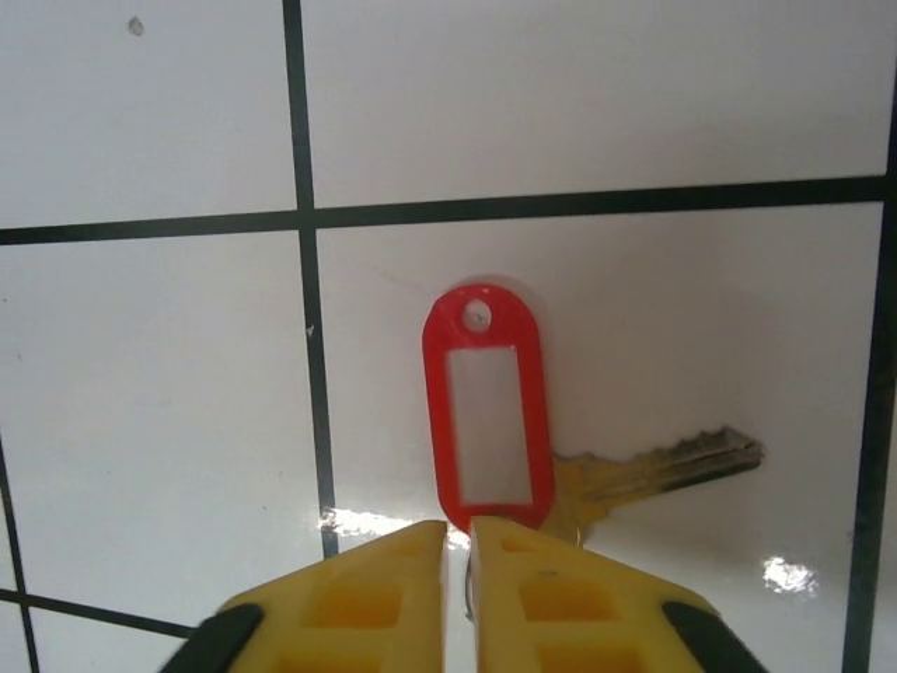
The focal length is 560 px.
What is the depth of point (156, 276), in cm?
12.3
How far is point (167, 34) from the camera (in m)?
0.112
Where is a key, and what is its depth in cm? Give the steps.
Position in the image: (660, 466)
Edge pixels: (554, 502), (746, 471)
Size in pixels = sqrt((746 - 554)^2 + (502 - 471)^2) = 194 px
Actual size: about 3.3 cm
Distance = focal length * actual size / size in pixels = 560 * 3.3 / 194 = 9.5 cm
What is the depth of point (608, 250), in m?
0.094
